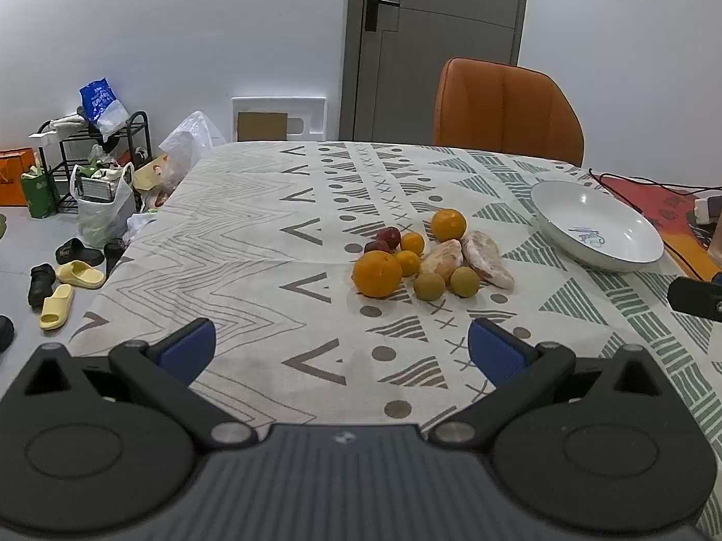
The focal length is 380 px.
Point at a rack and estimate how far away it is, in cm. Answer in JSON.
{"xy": [63, 203], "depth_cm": 173.9}
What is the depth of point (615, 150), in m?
1.06
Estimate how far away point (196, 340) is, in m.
0.12
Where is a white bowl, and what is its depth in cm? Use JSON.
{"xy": [595, 227], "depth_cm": 45.2}
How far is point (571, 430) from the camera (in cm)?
5.3
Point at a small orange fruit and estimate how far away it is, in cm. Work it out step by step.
Pixel: (377, 273)
Endpoints: (354, 267), (400, 281)
Span in the image = √((400 - 354)² + (281 - 267)²) = 48 px
True span ≈ 4.1 cm
Depth = focal length × true span / span in the image = 380 × 4.1 / 48 = 32.5 cm
